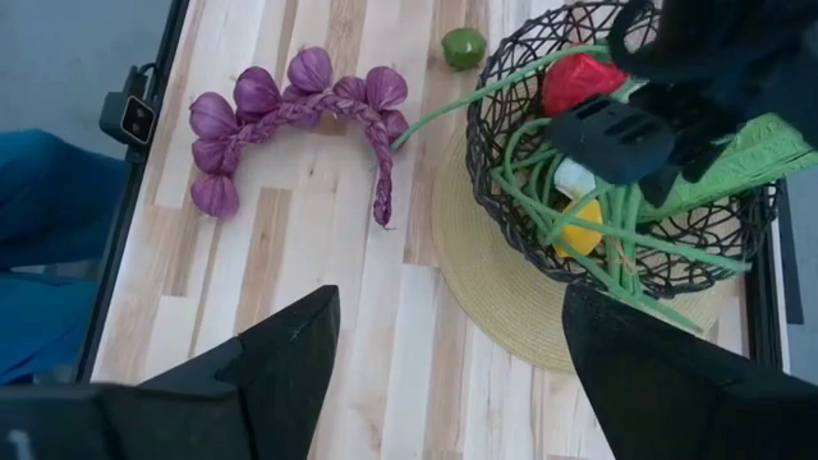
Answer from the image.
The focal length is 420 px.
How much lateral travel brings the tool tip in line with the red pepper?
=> 16.5 centimeters to the right.
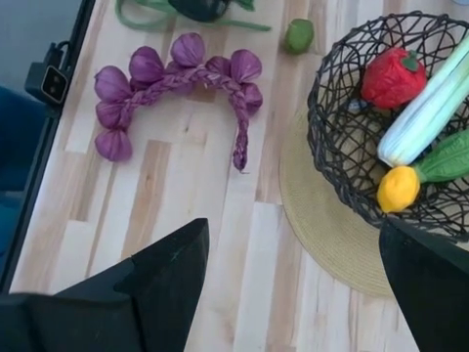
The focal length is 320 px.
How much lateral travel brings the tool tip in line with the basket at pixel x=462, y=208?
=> 27.2 centimeters to the right.
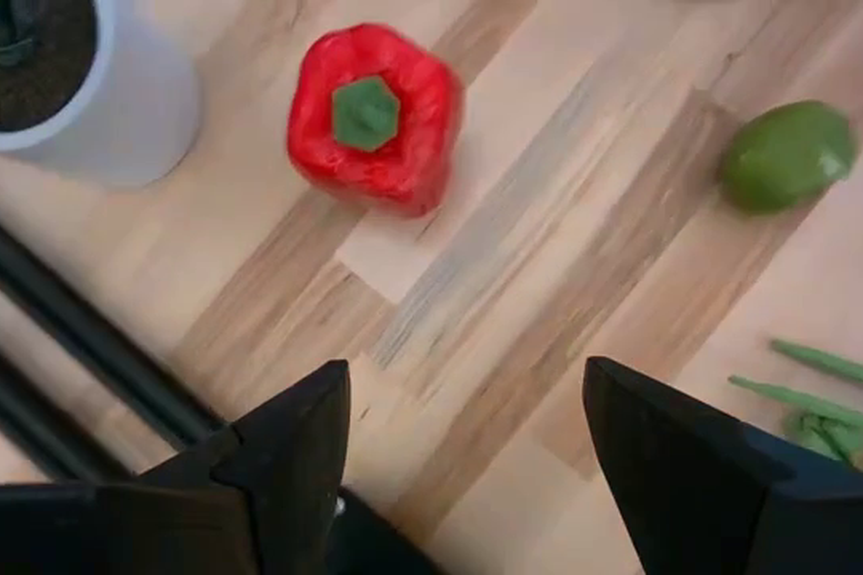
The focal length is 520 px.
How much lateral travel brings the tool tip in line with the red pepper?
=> 2.7 centimeters to the left.
